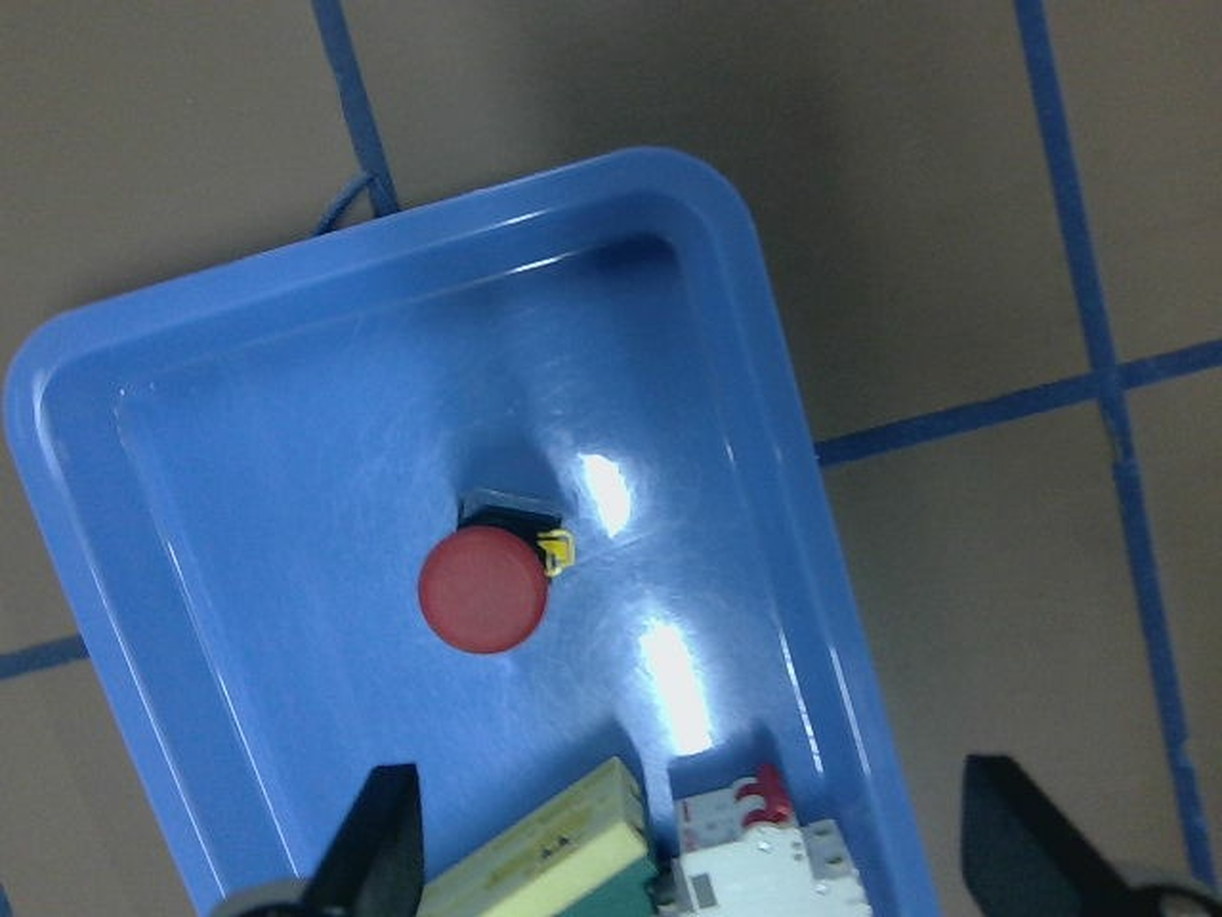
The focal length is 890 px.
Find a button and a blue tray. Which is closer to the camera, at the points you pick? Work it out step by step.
Button: pixel (493, 579), depth ≈ 25.3 cm
Blue tray: pixel (289, 440), depth ≈ 32.1 cm
Comparison: 25.3 < 32.1
Answer: button
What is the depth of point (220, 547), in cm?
32.7
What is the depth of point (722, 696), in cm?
33.5
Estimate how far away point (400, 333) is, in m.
0.31
